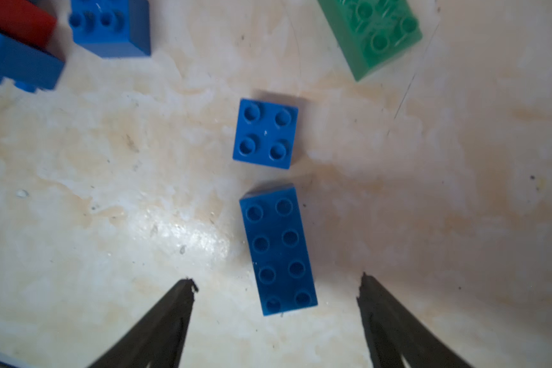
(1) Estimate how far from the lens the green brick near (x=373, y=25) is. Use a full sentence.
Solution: The green brick near (x=373, y=25) sits 0.113 m from the camera.
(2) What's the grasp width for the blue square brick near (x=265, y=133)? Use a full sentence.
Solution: Side to side, the width of the blue square brick near (x=265, y=133) is about 0.032 m.
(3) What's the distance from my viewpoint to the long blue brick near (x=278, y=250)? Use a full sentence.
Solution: From where the picture was taken, the long blue brick near (x=278, y=250) is about 0.120 m away.
